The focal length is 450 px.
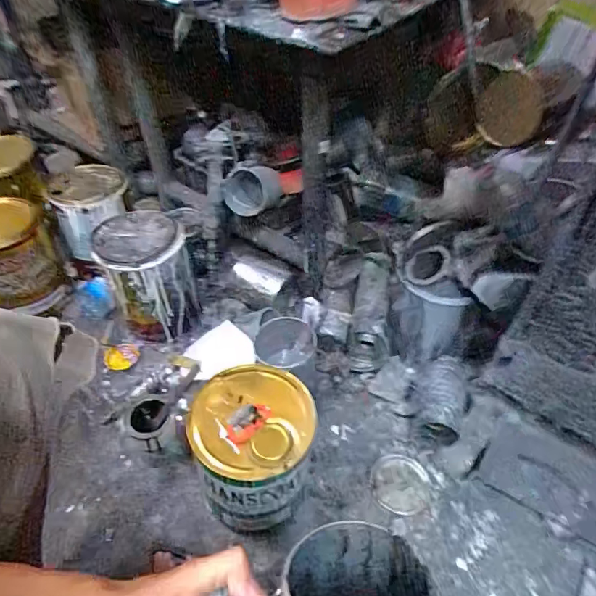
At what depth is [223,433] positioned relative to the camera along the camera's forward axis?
57.4 centimetres

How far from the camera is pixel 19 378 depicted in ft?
1.22

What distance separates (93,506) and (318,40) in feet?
2.42

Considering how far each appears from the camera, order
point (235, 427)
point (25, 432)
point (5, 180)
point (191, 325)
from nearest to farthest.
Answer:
point (25, 432) < point (235, 427) < point (191, 325) < point (5, 180)

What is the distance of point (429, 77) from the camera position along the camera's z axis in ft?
2.66

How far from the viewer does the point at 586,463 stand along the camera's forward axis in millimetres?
692

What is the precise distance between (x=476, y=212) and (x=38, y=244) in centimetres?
81.0

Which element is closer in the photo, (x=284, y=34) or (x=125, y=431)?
(x=284, y=34)

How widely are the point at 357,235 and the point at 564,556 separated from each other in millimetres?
608

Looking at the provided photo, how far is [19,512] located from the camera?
0.39 meters

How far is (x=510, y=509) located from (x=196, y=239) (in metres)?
0.75

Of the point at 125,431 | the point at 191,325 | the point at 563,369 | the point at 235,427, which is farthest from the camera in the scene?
the point at 191,325

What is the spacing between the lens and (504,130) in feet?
2.42

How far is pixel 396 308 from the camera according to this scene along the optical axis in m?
0.79

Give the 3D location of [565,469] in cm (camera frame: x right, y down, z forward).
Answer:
(40.9, 26.2, 69.3)

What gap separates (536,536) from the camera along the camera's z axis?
2.157 ft

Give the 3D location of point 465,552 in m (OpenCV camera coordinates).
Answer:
(0.242, 0.370, 0.656)

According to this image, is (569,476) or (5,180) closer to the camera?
(569,476)

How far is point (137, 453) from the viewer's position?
0.74 m

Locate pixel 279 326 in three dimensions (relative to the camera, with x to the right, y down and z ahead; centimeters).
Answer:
(-3.2, 4.9, 78.0)

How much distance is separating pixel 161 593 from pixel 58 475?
1.754 ft

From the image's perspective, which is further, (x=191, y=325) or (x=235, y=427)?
(x=191, y=325)

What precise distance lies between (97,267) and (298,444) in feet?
2.29
